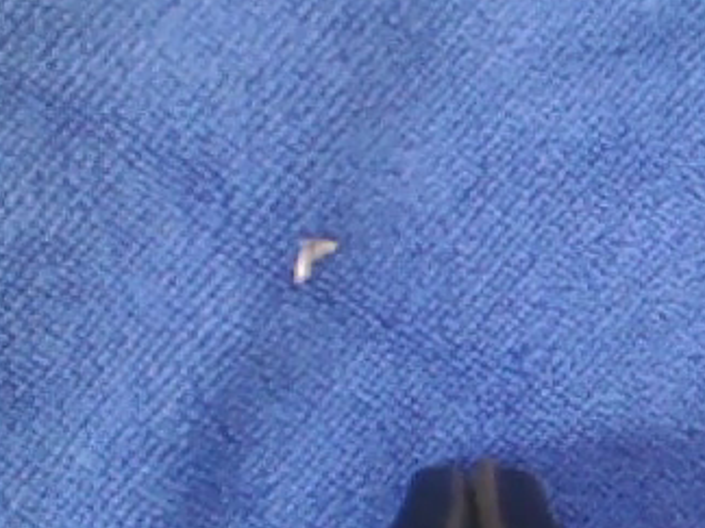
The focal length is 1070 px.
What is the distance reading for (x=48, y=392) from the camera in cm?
11.5

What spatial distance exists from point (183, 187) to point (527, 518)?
1.93 inches

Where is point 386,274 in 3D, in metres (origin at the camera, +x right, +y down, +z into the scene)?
(0.004, 0.001, 0.119)

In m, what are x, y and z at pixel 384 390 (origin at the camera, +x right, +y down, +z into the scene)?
(0.004, 0.014, 0.120)

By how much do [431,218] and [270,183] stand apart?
0.018m

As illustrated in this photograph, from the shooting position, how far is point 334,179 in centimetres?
11.7

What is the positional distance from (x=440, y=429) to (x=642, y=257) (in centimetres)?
3.1

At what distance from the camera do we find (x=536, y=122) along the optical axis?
120 millimetres

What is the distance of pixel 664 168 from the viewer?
0.122 m

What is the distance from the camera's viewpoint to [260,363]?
117mm

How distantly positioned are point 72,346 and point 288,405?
23 mm

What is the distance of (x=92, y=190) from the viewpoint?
0.114 m

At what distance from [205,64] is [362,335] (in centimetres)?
3.4

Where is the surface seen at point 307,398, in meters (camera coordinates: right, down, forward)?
(-0.005, 0.015, 0.119)

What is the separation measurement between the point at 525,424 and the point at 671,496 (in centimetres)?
2.1

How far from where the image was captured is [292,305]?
0.117 meters

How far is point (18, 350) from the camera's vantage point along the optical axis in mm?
114

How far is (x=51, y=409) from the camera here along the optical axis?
0.115 m
